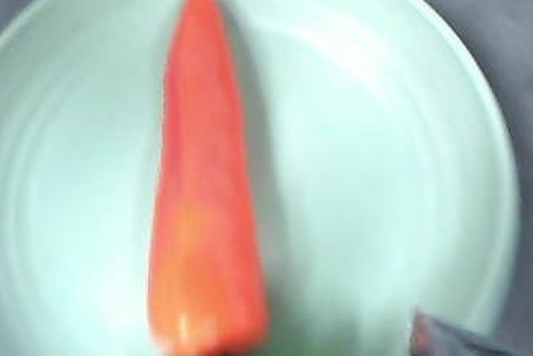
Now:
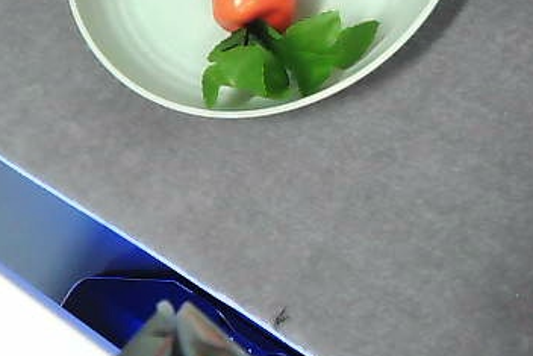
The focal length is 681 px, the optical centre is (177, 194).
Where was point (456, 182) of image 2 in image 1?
out of view
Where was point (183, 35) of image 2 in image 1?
[107, 331]
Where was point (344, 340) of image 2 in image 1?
out of view
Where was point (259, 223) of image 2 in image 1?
out of view
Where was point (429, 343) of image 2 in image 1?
out of view
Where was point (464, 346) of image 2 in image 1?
out of view
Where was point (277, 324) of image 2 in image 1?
out of view
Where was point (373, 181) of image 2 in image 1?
out of view
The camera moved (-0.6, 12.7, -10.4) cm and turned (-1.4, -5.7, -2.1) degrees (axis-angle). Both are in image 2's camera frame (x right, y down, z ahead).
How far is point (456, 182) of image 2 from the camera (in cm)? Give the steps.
Match in image 1: out of view, so can't triangulate
Depth by eye ≈ 30.6 cm
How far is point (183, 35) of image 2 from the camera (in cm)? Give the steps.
Match in image 1: (107, 331)
Lens distortion: small
Corrected for the turn = (107, 331) rotated by (1.4, 5.7, 2.1) degrees = (171, 312)
Parallax in y = 312 - 35 = 277 px
Pixels from centre = 312 - 194 = 118 px
Depth = (focal length * move down - pixels from centre * move ahead) / parallax = (681 * 12.7 - 118 * (-10.4)) / 277 = (8648.7 - (-1227.2)) / 277 = 9875.9 / 277 = 35.7 cm
